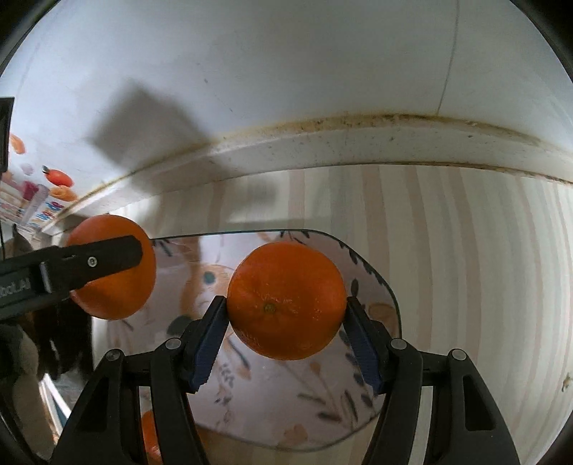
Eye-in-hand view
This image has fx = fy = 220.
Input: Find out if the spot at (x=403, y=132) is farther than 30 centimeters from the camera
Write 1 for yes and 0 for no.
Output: 0
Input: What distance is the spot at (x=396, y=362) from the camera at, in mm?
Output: 61 millimeters
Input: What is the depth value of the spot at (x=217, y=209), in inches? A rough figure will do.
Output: 8 inches
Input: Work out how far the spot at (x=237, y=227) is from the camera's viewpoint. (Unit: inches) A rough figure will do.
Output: 7 inches
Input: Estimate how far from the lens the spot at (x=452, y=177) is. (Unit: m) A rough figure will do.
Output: 0.15 meters
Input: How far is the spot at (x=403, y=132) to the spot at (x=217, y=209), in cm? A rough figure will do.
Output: 17 centimeters
